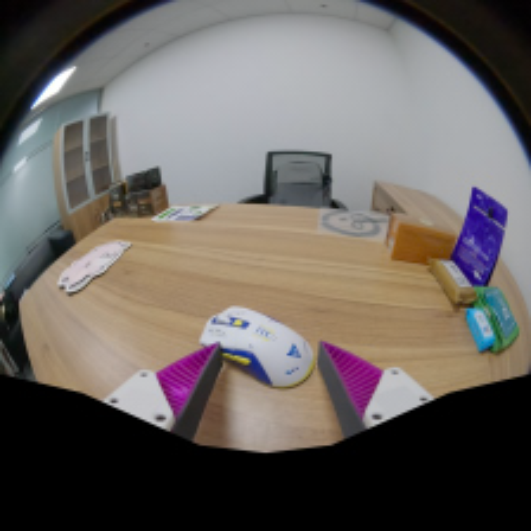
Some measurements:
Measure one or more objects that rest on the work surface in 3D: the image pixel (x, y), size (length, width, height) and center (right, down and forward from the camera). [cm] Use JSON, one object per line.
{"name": "white computer mouse", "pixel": [271, 352], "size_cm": [10.9, 5.0, 4.4], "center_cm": [-0.9, 7.9, 18.6]}

